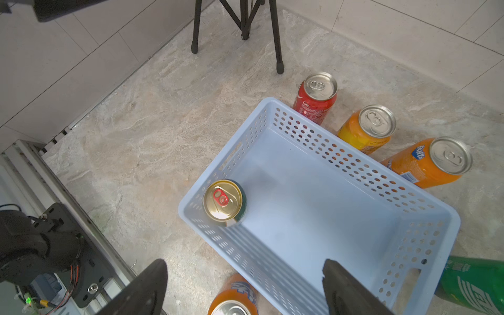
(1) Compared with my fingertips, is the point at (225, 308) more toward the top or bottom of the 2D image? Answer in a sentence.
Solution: The point at (225, 308) is closer to the bottom edge than the fingertips.
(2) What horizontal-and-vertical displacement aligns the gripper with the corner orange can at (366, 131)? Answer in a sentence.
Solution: The horizontal and vertical correction to target the corner orange can at (366, 131) is 7.2 inches to the right and 0.5 inches up.
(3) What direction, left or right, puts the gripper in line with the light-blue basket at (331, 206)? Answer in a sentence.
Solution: The light-blue basket at (331, 206) is positioned to the gripper's right.
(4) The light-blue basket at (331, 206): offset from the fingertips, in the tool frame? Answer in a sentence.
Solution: The gripper should go 6.6 inches to the right, 5.1 inches down and 8.4 inches forward.
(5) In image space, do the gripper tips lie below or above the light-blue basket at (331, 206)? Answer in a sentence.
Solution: In the image, the gripper tips are below the light-blue basket at (331, 206).
